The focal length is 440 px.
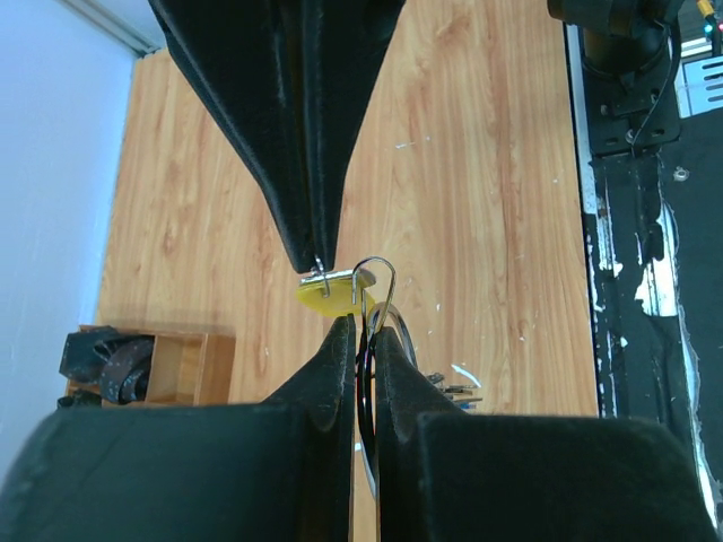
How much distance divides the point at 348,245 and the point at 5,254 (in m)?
0.505

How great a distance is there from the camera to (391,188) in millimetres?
498

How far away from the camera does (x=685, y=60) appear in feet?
1.272

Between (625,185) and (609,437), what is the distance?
0.424m

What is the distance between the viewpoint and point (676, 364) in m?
0.346

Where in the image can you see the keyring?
(391, 291)

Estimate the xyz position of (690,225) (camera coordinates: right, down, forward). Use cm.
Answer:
(26.5, -4.1, 35.8)

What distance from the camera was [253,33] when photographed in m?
0.075

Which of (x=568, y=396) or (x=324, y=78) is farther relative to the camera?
(x=568, y=396)

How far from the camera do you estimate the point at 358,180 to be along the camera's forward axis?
1.707 ft

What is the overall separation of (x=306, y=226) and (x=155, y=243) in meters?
0.629

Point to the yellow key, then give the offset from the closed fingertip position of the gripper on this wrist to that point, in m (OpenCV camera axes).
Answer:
(322, 300), offset (-0.014, -0.010, -0.010)

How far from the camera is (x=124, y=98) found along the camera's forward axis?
79.8 cm

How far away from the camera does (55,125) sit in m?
0.692

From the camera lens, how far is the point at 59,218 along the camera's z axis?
2.246ft

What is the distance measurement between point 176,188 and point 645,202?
2.005ft

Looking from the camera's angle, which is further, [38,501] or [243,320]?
[243,320]

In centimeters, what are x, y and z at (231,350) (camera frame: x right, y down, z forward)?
(-17.1, 9.4, 54.7)

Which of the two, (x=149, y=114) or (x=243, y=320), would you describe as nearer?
(x=243, y=320)
